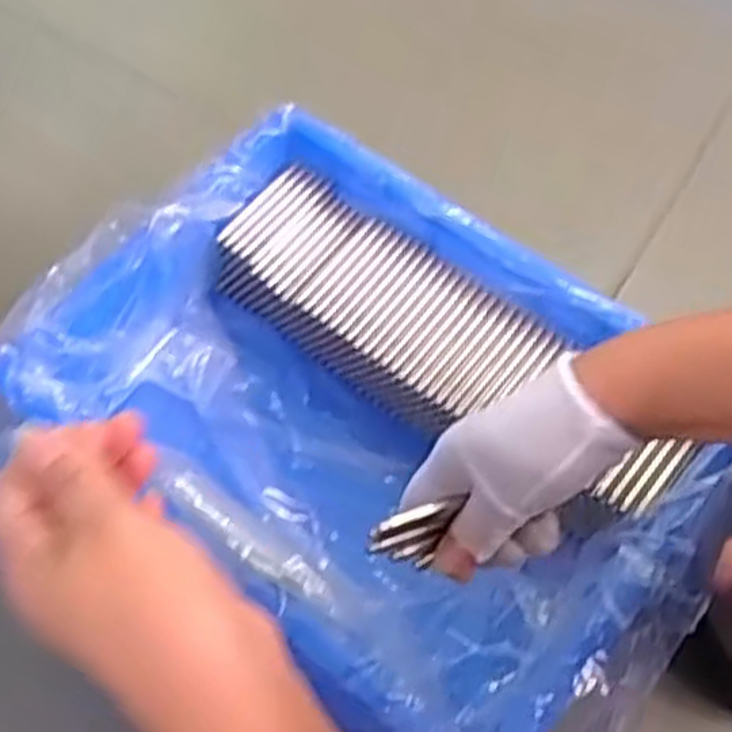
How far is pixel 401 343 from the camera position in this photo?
0.674 m

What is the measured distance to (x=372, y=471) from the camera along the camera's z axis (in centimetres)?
69.4

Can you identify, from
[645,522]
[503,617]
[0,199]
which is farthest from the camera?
[0,199]

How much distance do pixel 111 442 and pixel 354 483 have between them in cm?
34.9

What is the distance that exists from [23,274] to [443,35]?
2.407ft

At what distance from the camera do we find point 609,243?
59.26 inches

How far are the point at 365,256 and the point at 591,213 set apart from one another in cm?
86.8

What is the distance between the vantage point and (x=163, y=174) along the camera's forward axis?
41.92 inches

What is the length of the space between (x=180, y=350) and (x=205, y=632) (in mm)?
458

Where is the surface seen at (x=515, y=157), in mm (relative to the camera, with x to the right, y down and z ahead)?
(232, -322, 1488)

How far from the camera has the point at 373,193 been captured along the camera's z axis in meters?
0.704

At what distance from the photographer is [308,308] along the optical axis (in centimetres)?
68.9

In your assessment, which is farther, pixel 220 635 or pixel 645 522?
pixel 645 522

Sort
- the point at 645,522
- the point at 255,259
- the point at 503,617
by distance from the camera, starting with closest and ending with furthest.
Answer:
the point at 645,522 < the point at 503,617 < the point at 255,259

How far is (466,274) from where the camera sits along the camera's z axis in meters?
0.687

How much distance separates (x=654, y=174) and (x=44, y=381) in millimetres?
1076

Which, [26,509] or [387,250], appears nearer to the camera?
[26,509]

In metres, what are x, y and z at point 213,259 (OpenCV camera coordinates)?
(-0.114, -0.080, 0.709)

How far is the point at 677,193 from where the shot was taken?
143.0cm

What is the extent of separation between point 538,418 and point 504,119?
1.105 meters

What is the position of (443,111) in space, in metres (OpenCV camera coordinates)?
(0.120, -0.391, 1.475)

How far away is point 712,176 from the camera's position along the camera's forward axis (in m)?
1.399
